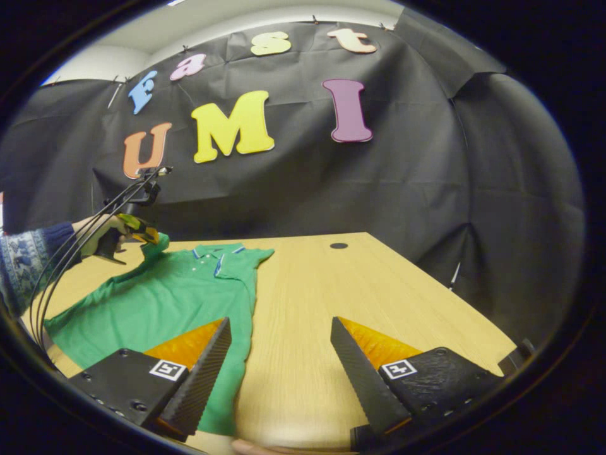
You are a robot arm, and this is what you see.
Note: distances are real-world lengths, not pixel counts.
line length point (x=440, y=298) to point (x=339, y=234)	18.9 inches
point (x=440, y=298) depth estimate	10.4 inches
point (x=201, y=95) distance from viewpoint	24.7 inches
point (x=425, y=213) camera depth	24.3 inches
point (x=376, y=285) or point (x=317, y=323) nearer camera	point (x=317, y=323)
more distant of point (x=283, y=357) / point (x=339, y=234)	point (x=339, y=234)
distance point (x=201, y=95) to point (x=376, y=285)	40.3 inches
